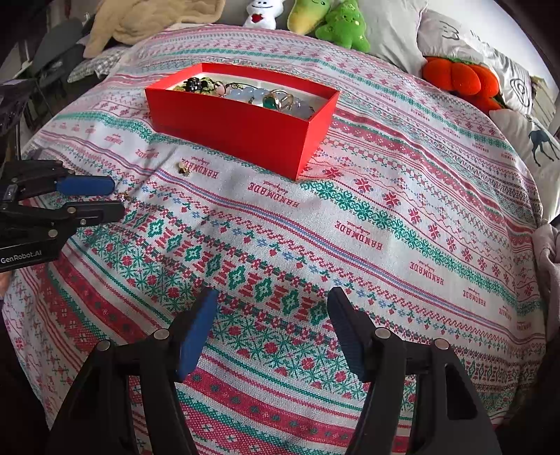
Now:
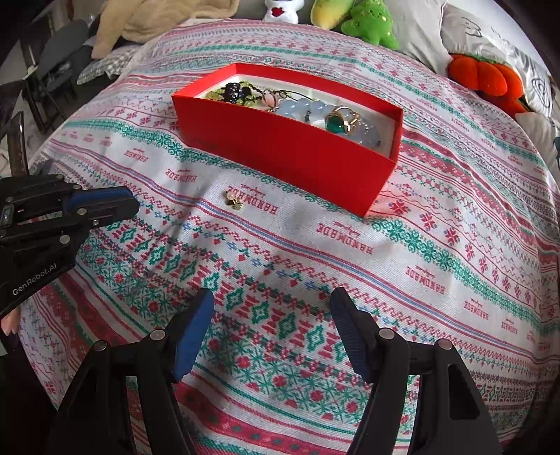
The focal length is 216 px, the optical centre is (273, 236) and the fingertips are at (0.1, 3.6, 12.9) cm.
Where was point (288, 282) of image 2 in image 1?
[219, 229]
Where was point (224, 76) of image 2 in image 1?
[191, 73]
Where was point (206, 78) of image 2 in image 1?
[175, 75]
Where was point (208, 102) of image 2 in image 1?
[172, 92]
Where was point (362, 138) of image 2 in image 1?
[292, 113]
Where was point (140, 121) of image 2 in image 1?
[120, 113]
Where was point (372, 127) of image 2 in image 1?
[307, 106]
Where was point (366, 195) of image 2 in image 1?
[291, 157]
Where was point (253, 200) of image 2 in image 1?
[199, 169]
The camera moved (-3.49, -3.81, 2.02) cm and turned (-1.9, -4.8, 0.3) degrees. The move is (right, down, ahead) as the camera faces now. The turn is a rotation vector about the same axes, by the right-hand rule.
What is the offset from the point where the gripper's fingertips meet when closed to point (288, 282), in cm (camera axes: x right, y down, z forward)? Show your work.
Same point in image 1: (219, 229)
Lens distortion: small
Without the rotation = (219, 229) rotated by (1.9, 4.8, -0.3) degrees = (238, 222)
Disparity in y = 222 − 282 = -60 px
Pixels from centre = 222 − 236 = -14 px
Depth = (focal length × move down − pixels from centre × move ahead) / disparity = (216 × (-3.81) − (-14) × 2.02) / (-60) = (-822.96 − (-28.28)) / (-60) = -794.68 / (-60) = 13.2 cm
Right of the camera = (x − centre x) × depth / focal length = (288 − 273) × 13.2 / 216 = 0.9 cm
Down from the camera = (y − centre y) × depth / focal length = (282 − 236) × 13.2 / 216 = 2.8 cm
From the fingertips = (right, down, depth) − fingertips = (0.9, 2.8, 13.2) − (0.1, 3.6, 12.9) = (0.8, -0.8, 0.3) cm
Between the fingers? yes
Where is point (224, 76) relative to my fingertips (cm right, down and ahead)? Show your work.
Same point in image 1: (191, 73)
Lens distortion: too large to triangulate
Depth ≈ 17.5 cm
Right of the camera ≈ -5.2 cm
Down from the camera ≈ -16.8 cm
From the fingertips = (right, down, depth) − fingertips = (-5.2, -16.8, 17.5) − (0.1, 3.6, 12.9) = (-5.3, -20.4, 4.6) cm
Between the fingers? no
